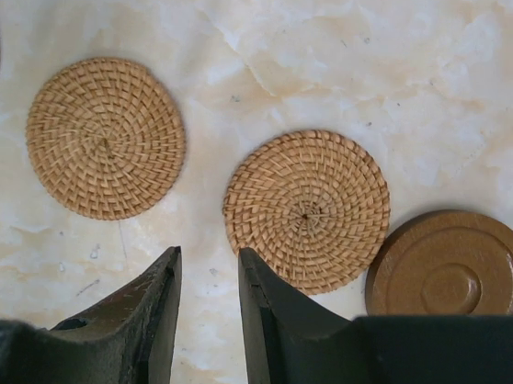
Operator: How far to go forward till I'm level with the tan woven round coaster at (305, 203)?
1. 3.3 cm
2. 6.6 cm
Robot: 2. 6.6 cm
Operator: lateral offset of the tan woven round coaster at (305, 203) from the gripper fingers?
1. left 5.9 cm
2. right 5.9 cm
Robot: 2. right 5.9 cm
